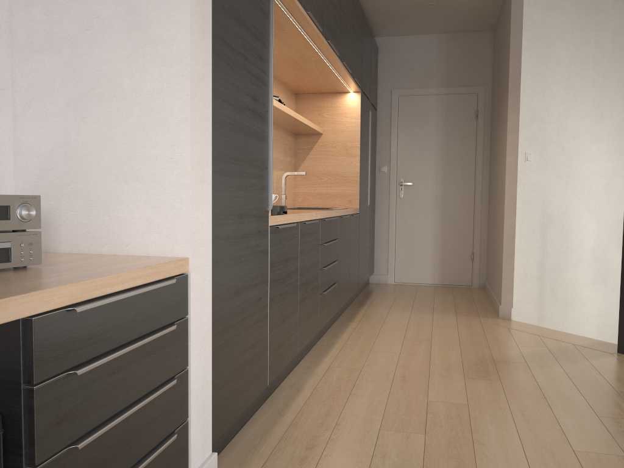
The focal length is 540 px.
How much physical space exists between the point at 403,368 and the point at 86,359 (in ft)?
7.04

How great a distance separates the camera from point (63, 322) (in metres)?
1.05

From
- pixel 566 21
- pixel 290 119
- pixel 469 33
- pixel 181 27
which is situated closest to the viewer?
pixel 181 27

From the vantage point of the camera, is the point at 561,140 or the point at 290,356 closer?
the point at 290,356

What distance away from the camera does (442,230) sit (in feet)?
19.2

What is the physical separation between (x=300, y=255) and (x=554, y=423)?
1391 millimetres

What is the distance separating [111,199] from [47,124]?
31cm

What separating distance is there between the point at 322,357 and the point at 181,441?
168 cm

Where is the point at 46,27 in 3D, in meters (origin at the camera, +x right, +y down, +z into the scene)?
(-0.80, -0.62, 1.64)

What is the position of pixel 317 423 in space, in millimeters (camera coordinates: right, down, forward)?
(21, 782, 2232)

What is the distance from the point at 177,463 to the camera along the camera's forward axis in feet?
5.02

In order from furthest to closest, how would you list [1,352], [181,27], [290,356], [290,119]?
[290,119], [290,356], [181,27], [1,352]

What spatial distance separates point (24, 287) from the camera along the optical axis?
3.35 ft

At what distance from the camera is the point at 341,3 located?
3.76 m

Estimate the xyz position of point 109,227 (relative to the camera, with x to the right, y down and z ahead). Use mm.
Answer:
(-607, -19, 1625)

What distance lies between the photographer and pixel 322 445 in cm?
203

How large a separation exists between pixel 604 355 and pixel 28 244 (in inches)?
127

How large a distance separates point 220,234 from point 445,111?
4543mm

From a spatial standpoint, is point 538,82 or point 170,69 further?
point 538,82

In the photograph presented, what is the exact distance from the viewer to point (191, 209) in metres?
1.57

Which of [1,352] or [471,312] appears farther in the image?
[471,312]

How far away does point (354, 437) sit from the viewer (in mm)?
2104

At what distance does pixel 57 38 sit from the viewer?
1.63m
